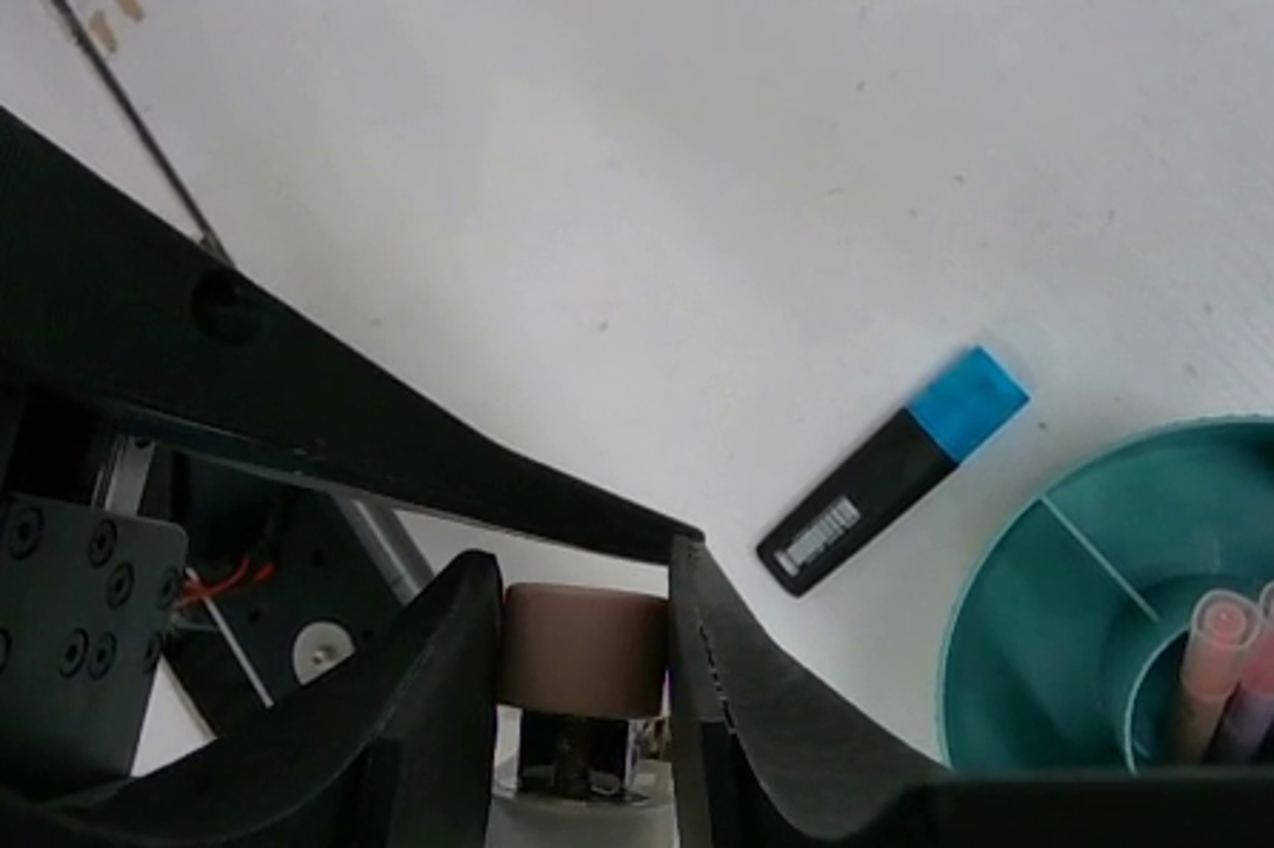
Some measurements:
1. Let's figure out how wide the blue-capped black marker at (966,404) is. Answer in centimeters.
approx. 2.6 cm
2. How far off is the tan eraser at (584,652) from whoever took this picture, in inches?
approx. 5.4 in
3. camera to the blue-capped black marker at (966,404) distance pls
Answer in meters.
approx. 0.372 m
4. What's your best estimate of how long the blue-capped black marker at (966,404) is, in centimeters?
approx. 10.3 cm
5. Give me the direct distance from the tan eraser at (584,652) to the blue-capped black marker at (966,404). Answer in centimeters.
approx. 26.4 cm
